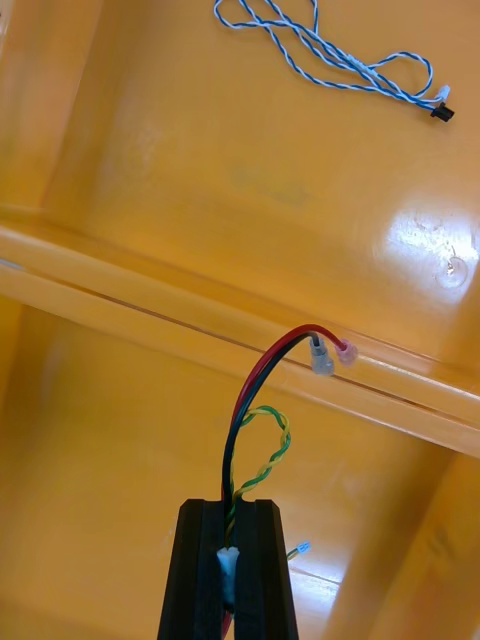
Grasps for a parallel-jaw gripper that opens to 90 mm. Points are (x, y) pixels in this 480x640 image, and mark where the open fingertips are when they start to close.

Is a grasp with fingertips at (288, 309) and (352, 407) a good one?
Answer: Yes

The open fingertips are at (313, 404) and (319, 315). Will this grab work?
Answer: Yes

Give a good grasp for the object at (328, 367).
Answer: [[310, 329], [332, 389]]

